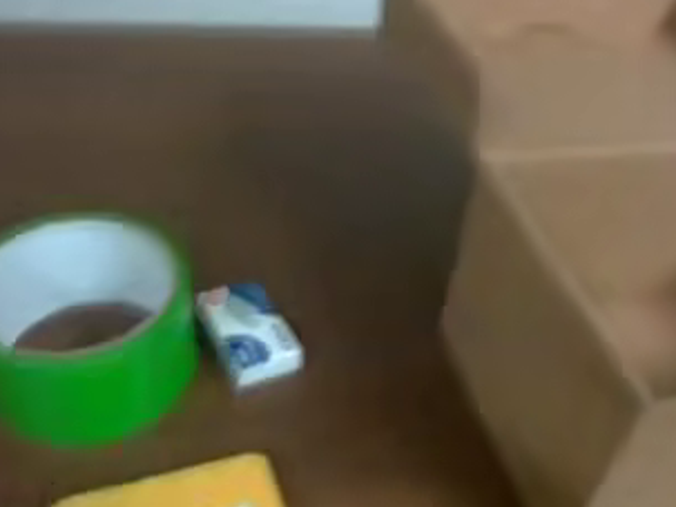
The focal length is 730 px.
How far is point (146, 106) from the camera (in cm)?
47.8
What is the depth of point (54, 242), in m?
0.32
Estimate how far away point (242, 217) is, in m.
0.41
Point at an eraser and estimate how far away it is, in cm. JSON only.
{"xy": [248, 333], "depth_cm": 32.7}
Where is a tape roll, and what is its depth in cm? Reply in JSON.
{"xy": [76, 327], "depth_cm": 33.6}
